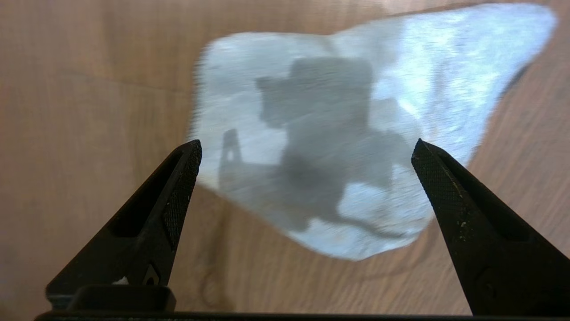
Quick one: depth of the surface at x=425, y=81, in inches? approx. 7.3 inches
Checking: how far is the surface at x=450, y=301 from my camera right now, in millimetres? approx. 249 millimetres
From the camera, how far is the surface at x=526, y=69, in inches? approx. 6.9 inches
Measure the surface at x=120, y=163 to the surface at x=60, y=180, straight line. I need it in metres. approx. 0.067 metres
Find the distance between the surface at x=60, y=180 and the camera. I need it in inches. approx. 10.1 inches
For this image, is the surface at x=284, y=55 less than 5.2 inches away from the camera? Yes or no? no
